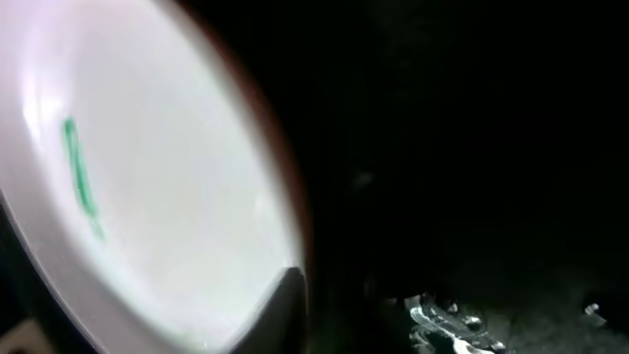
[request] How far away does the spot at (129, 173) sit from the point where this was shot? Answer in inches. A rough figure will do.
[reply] ~6 in
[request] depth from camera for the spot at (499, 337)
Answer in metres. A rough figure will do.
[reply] ~0.08 m
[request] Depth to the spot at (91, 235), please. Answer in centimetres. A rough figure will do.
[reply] ~19 cm
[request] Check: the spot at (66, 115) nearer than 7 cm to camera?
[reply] no
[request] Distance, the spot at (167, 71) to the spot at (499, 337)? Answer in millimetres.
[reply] ~137 mm
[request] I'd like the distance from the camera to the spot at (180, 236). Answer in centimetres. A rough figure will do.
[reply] ~15 cm
